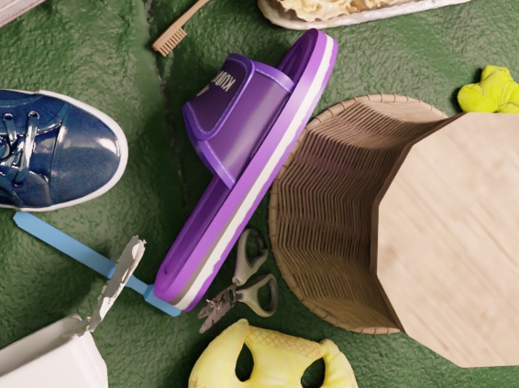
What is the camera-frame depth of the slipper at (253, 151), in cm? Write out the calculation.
Edge pixels: (318, 29), (156, 297)
True span parallel to the image plane: about 26.4 cm
Apparent span = sqrt((318 - 156)^2 + (297 - 29)^2) = 313 px
Focal length: about 840 px
Depth = focal length * true span / apparent span = 840 * 26.4 / 313 = 70.8 cm
